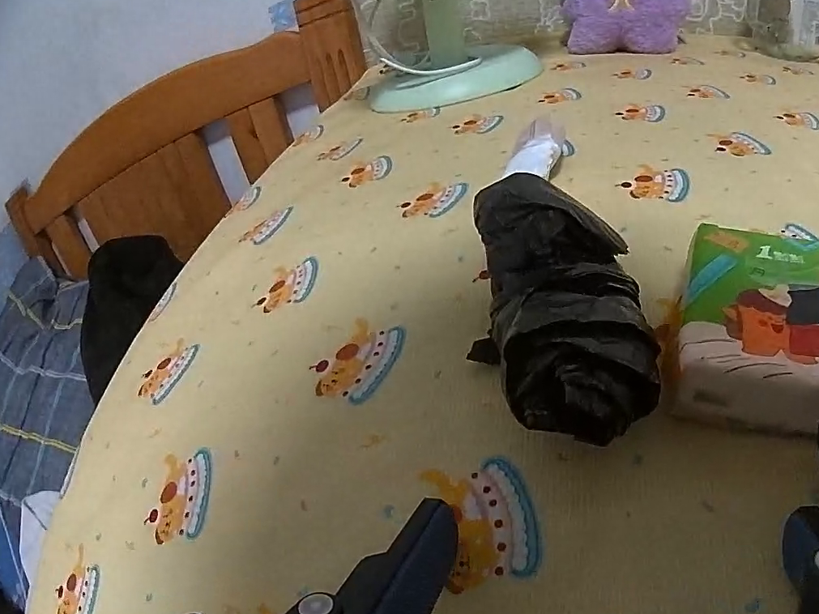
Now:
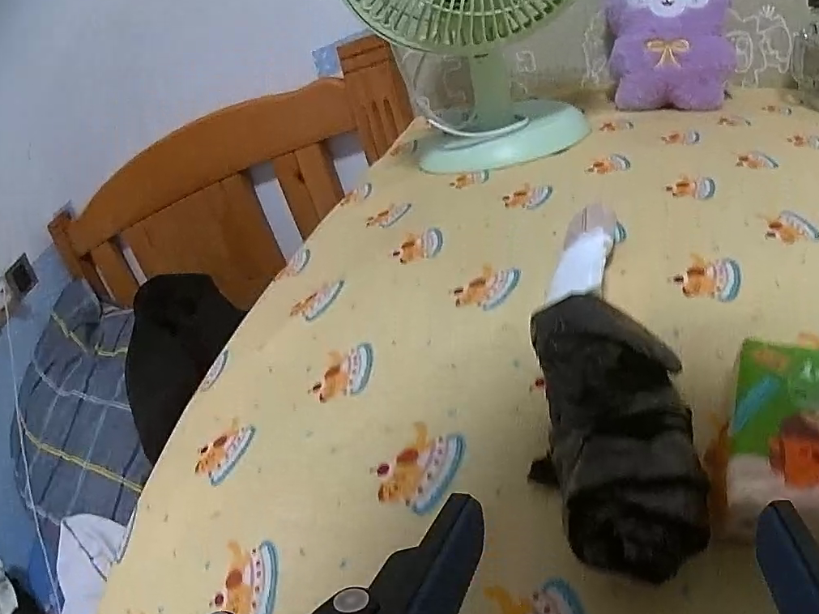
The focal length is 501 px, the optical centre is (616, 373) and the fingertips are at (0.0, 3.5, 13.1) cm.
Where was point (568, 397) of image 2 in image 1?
[510, 268]
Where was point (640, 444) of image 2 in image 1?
[584, 297]
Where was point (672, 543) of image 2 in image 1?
[620, 394]
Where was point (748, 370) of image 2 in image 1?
[701, 250]
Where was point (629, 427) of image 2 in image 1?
[573, 287]
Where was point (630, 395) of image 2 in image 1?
[574, 264]
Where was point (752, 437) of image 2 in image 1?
[706, 307]
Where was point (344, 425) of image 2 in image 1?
[286, 331]
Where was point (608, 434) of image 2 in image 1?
[550, 290]
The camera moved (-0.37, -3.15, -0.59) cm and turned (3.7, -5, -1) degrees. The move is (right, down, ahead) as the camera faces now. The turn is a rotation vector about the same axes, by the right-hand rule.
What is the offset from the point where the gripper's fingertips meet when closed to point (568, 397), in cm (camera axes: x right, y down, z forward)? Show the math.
Same point in image 1: (510, 268)
Lens distortion: small
With the camera's turn undone = (510, 268) rotated by (-3.7, 5, 1) degrees = (557, 301)
Parallax in y = 301 - 397 = -96 px
Pixels from centre = 301 - 373 = -72 px
Depth = (focal length * move down - pixels from centre * move ahead) / parallax = (501 * (-3.15) - (-72) * (-0.59)) / (-96) = (-1578.15 - 42.48) / (-96) = -1620.63 / (-96) = 16.9 cm
Right of the camera = (x - centre x) * depth / focal length = (568 - 616) * 16.9 / 501 = -1.6 cm
Down from the camera = (y - centre y) * depth / focal length = (397 - 373) * 16.9 / 501 = 0.8 cm
Offset = (right, down, depth) - fingertips = (-1.6, 0.8, 16.9) - (0.0, 3.5, 13.1) = (-1.6, -2.7, 3.8) cm
Between the fingers? no
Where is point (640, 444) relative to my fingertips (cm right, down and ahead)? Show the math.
Same point in image 1: (584, 297)
Lens distortion: small
With the camera's turn undone = (584, 297) rotated by (-3.7, 5, 1) degrees = (629, 330)
Parallax in y = 330 - 444 = -114 px
Pixels from centre = 330 - 373 = -43 px
Depth = (focal length * move down - pixels from centre * move ahead) / parallax = (501 * (-3.15) - (-43) * (-0.59)) / (-114) = (-1578.15 - 25.37) / (-114) = -1603.52 / (-114) = 14.1 cm
Right of the camera = (x - centre x) * depth / focal length = (640 - 616) * 14.1 / 501 = 0.7 cm
Down from the camera = (y - centre y) * depth / focal length = (444 - 373) * 14.1 / 501 = 2.0 cm
Offset = (right, down, depth) - fingertips = (0.7, 2.0, 14.1) - (0.0, 3.5, 13.1) = (0.7, -1.5, 1.0) cm
Between the fingers? maybe
